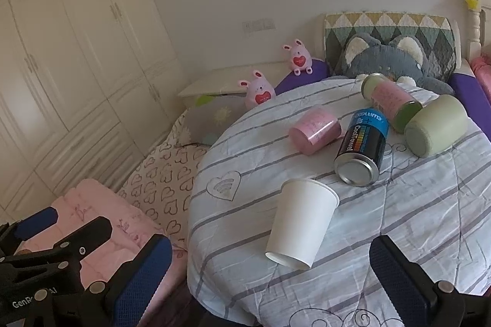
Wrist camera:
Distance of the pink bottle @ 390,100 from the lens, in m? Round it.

around 0.36 m

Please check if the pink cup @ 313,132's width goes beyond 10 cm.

nope

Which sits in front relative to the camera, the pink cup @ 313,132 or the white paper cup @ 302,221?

the white paper cup

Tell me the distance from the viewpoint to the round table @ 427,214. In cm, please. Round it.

around 25 cm

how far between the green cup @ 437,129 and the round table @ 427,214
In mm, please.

around 129 mm

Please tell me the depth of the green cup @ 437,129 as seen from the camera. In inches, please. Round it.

around 11 in

